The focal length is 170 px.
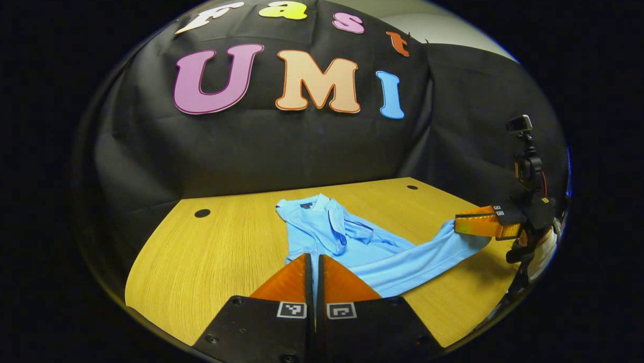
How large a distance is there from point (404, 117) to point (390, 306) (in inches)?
33.51

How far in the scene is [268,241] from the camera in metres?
0.323

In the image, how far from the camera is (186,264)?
8.30 inches

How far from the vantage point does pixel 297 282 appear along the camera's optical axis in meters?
0.095

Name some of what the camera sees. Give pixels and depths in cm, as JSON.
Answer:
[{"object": "wooden bench", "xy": [201, 258], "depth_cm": 23.8}, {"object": "light blue shirt", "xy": [349, 248], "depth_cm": 30.5}]

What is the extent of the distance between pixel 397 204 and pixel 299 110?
48.0cm

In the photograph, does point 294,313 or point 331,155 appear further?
point 331,155

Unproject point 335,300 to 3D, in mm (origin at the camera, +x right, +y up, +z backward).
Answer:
(8, -78, -75)

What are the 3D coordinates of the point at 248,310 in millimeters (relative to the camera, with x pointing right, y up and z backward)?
(-36, -72, -54)

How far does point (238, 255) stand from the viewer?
0.270 meters

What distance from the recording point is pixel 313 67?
0.492m

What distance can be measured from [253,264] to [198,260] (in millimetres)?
118

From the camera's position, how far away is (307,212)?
449 mm

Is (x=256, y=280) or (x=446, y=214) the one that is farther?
(x=446, y=214)

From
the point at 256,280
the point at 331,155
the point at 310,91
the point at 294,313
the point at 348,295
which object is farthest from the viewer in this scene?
the point at 331,155

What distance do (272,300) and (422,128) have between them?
100.4 cm

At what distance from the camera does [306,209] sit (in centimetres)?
46.2

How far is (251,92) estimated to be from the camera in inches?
17.91
